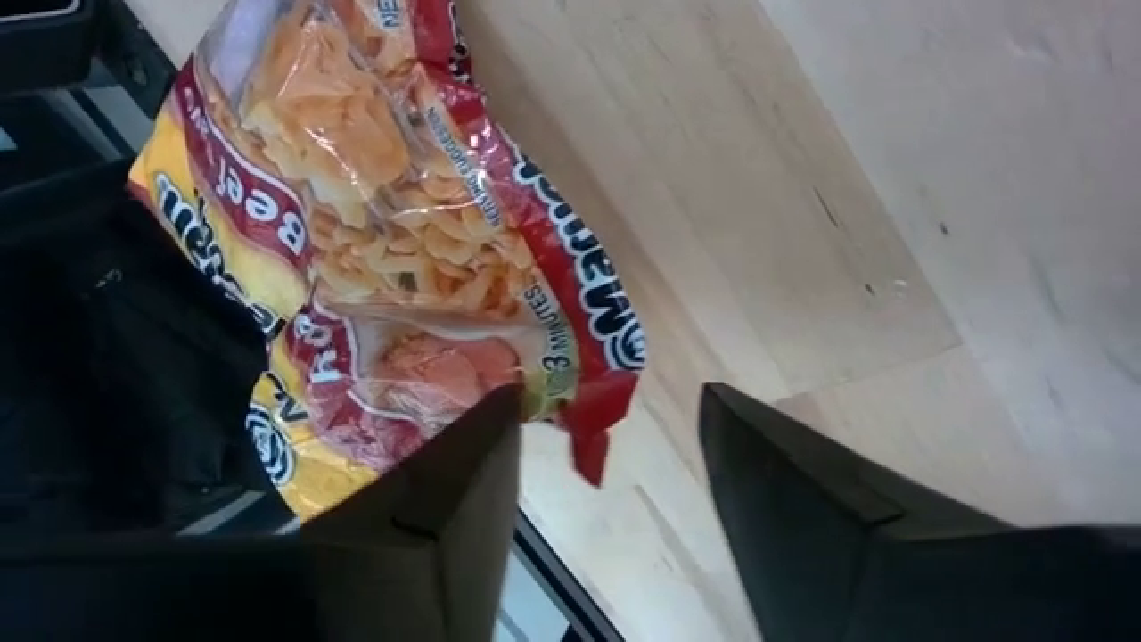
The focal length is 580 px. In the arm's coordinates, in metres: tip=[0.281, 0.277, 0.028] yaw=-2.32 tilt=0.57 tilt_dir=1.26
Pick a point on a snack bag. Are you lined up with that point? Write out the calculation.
Snack bag: at (339, 188)
Spot straight below the gripper: (623, 416)
Gap right in the picture ≈ -0.055 m
Gap up in the picture ≈ 0.037 m
Picture right, in the arm's axes = (cos(yaw), sin(yaw)) = (cos(-2.32), sin(-2.32)) = (-0.681, -0.732)
Picture up, in the arm's axes = (-sin(yaw), cos(yaw)) = (0.732, -0.681)
Move = gap right * picture right + gap up * picture up = -0.055 * (-0.681, -0.732) + 0.037 * (0.732, -0.681) = (0.065, 0.015) m
New position = tip + move = (0.281, 0.277) + (0.065, 0.015) = (0.346, 0.292) m
Distance to move = sqrt(0.065^2 + 0.015^2) = 0.067 m
Lined up (within 0.02 m)? 0.067 >= 0.02, so no
